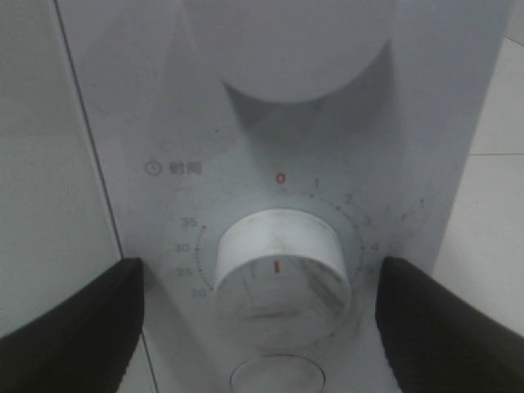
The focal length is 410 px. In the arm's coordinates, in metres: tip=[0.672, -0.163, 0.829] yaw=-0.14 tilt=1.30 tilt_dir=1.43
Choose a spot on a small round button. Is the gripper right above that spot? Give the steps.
Small round button: at (275, 378)
Spot straight below the gripper: (262, 287)
Offset right in the picture ≈ 0.006 m
Offset up in the picture ≈ 0.002 m
Picture right, in the arm's axes = (cos(yaw), sin(yaw)) = (cos(-0.14), sin(-0.14)) = (0.990, -0.140)
Picture up, in the arm's axes = (-sin(yaw), cos(yaw)) = (0.140, 0.990)
Move = offset right × picture right + offset up × picture up = 0.006 × (0.990, -0.140) + 0.002 × (0.140, 0.990) = (0.006, 0.001) m
Target = tip + move = (0.672, -0.163) + (0.006, 0.001) = (0.678, -0.162) m
Distance to move = √(0.006² + 0.001²) = 0.006 m
Lined up (within 0.02 m)? 0.006 < 0.02, so yes
